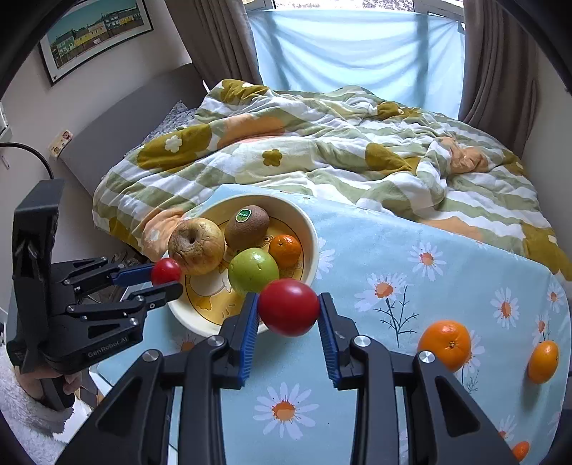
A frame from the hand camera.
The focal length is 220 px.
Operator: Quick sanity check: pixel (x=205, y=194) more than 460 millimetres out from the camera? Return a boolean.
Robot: true
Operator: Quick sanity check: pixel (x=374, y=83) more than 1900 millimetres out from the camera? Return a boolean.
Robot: false
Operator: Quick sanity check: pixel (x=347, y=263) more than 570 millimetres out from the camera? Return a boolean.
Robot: false
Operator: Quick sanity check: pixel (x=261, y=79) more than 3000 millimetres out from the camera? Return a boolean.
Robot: false
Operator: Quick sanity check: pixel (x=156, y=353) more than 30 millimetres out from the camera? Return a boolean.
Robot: true
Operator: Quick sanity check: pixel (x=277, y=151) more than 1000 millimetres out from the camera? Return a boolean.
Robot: false
